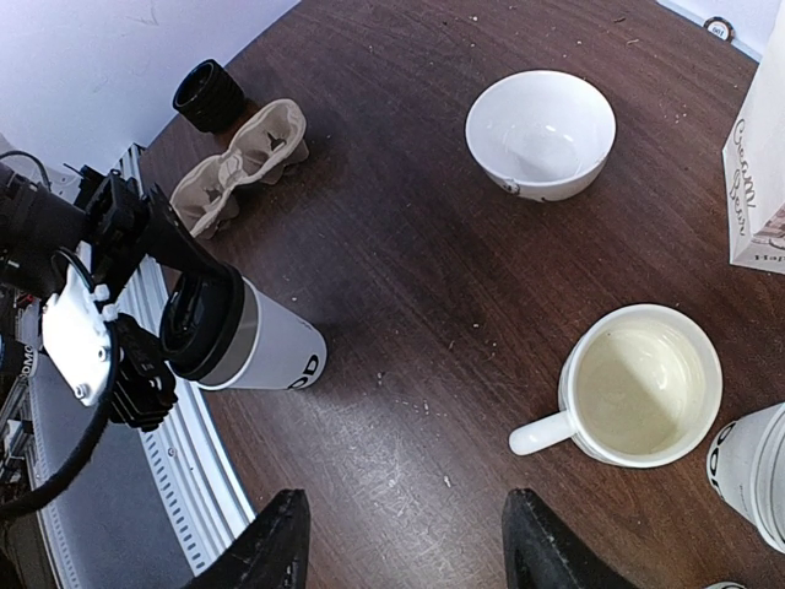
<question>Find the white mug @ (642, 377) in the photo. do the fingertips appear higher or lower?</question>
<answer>In the photo, the fingertips appear lower than the white mug @ (642, 377).</answer>
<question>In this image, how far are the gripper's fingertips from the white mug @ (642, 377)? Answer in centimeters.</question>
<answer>The gap from the gripper tips to the white mug @ (642, 377) is around 23.7 cm.</answer>
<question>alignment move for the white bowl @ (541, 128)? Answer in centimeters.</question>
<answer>To line the gripper up with the white bowl, it should move 12.3 cm right and 8.5 cm up.</answer>
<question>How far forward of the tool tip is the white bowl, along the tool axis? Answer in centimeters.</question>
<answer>The approach-axis offset between the TCP and the white bowl is 30.0 cm.</answer>
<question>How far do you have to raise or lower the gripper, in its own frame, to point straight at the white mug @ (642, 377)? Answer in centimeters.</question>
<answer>The up/down move of the end effector in its own frame that lines it up with the white mug @ (642, 377) is 7.1 cm down.</answer>
